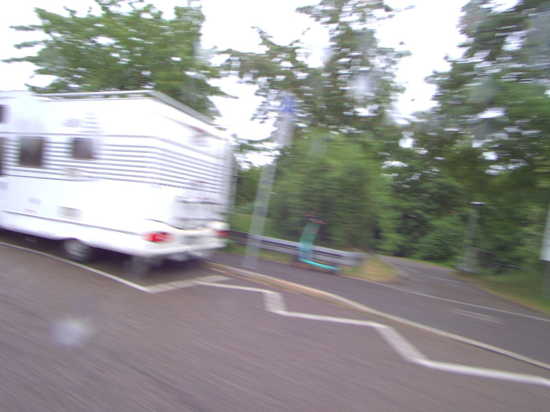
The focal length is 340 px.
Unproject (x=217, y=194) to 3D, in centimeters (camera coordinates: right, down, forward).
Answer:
(-121, -23, 711)

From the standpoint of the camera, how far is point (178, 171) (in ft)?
19.6

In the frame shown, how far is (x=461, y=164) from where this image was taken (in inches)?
480

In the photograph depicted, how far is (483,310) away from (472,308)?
8.3 inches

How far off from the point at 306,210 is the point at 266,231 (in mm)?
1472

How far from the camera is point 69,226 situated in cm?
600

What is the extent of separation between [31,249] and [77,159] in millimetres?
2267

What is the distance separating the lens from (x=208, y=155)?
6.70 meters

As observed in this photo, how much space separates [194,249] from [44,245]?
351cm

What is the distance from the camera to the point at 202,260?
289 inches

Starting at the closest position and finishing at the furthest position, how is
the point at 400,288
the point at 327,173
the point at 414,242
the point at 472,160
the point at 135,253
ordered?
the point at 135,253, the point at 400,288, the point at 327,173, the point at 472,160, the point at 414,242

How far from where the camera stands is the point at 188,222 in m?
5.98

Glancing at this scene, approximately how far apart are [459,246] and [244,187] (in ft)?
49.9

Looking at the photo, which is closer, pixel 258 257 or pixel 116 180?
pixel 116 180

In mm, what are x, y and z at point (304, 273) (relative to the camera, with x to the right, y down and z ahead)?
(652, 1434, 7433)

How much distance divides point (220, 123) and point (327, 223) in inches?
165

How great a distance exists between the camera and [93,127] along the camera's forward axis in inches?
231

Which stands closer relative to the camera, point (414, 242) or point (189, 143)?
point (189, 143)

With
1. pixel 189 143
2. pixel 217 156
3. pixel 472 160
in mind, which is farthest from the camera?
pixel 472 160

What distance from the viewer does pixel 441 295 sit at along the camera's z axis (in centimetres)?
736

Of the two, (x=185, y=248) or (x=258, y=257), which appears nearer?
(x=185, y=248)

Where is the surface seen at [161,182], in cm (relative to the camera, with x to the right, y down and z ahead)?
(-186, -37, 557)

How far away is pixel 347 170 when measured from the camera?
983 cm
